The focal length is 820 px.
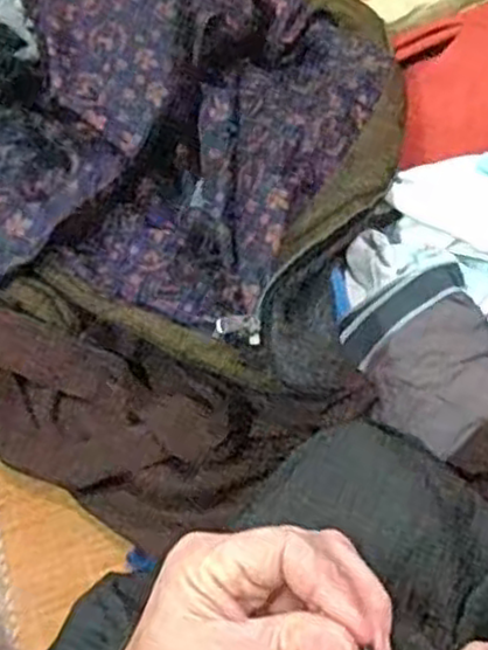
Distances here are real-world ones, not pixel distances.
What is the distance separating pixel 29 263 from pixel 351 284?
313 mm

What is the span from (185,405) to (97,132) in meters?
0.288

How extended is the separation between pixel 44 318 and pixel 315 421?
29.8 cm

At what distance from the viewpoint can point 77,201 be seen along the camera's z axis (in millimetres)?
799

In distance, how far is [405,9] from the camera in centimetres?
96.1

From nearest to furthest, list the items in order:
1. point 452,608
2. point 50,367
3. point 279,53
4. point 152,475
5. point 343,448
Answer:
1. point 452,608
2. point 343,448
3. point 152,475
4. point 50,367
5. point 279,53

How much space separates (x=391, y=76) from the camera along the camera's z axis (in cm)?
80.6

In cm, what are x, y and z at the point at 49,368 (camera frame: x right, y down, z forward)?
(-17.9, 3.9, 78.0)

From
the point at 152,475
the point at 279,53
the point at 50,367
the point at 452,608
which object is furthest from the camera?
the point at 279,53

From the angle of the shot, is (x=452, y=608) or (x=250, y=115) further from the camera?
(x=250, y=115)

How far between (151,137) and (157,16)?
12.4 centimetres

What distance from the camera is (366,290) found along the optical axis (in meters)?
0.745

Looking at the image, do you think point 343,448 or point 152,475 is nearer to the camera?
point 343,448

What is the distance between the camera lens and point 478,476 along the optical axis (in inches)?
25.40

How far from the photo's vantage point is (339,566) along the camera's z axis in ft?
1.056

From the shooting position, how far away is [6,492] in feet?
2.469

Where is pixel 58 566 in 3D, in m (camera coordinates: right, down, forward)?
(-0.153, 0.199, 0.720)

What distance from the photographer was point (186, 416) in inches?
27.85

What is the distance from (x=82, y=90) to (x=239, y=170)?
191 mm

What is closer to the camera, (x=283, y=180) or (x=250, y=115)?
(x=283, y=180)

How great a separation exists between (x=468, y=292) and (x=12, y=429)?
429mm

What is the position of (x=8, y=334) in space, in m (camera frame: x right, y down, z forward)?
(-0.222, 0.008, 0.796)

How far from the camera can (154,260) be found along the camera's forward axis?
2.627 ft
